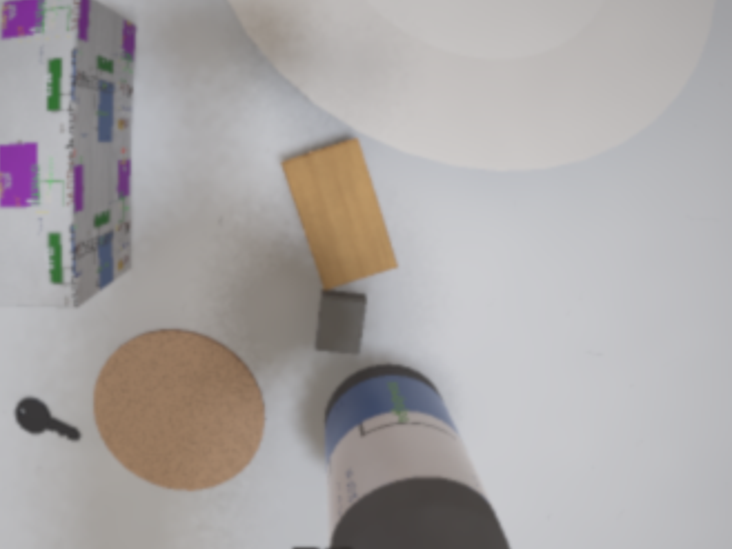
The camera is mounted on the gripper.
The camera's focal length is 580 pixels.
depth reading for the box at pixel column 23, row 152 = 17.2 centimetres
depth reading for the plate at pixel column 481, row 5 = 23.5 centimetres
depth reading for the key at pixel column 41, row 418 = 25.8 centimetres
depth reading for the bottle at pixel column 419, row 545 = 14.9 centimetres
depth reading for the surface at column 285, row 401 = 27.2 centimetres
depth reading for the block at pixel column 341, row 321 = 25.2 centimetres
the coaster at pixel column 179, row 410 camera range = 26.4 centimetres
